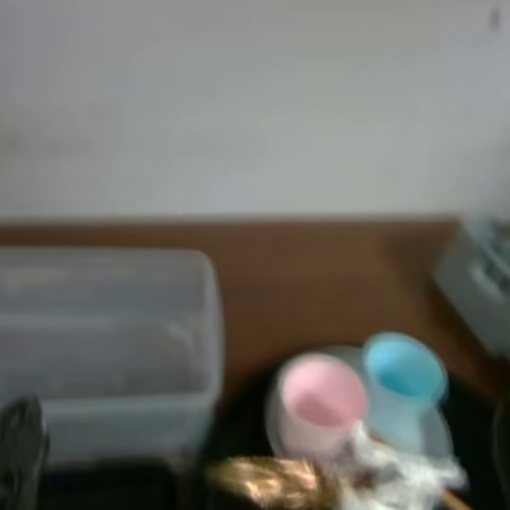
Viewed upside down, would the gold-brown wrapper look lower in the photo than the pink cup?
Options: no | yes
no
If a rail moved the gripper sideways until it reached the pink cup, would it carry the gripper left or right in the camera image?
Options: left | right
right
